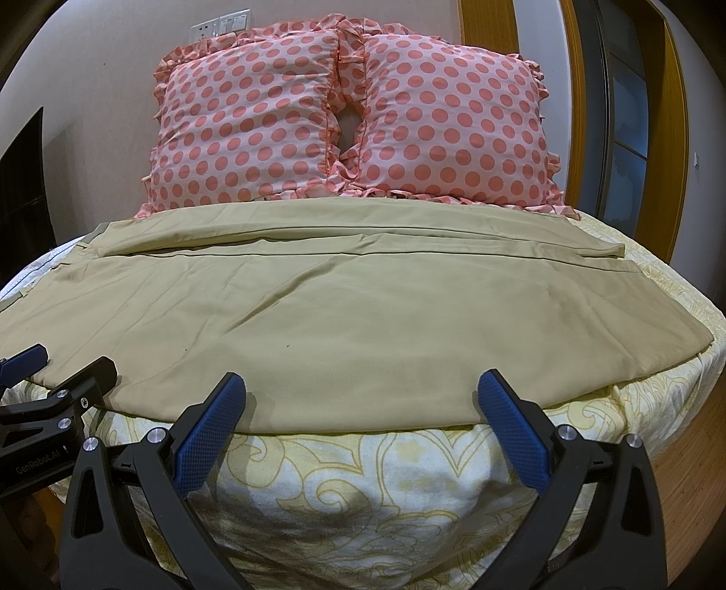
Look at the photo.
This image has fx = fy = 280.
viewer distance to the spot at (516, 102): 388 millimeters
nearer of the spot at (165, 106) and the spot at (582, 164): the spot at (165, 106)
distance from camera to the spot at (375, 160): 464 millimeters
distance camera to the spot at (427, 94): 396 millimeters
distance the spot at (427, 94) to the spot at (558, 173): 505 millimeters
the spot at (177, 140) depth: 434 millimeters
